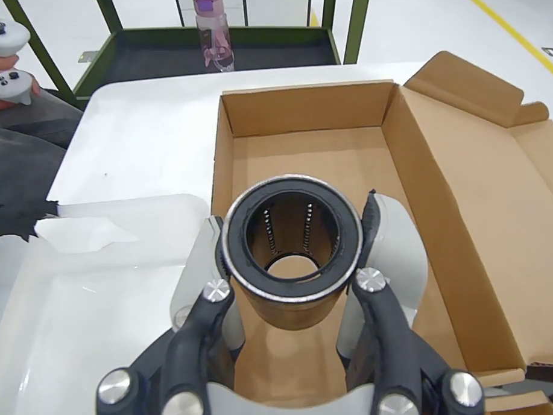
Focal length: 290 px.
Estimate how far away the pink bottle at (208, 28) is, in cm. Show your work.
Actual size ≈ 7.1 cm
Opposite edges: (198, 30), (227, 25)
Apparent size = √((227 - 198)² + (30 - 25)²) = 29 px
Depth = focal length × actual size / apparent size = 290 × 7.1 / 29 = 71.0 cm
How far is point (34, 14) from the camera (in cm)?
187.8
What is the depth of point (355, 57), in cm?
59.9
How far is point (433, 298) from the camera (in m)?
0.273
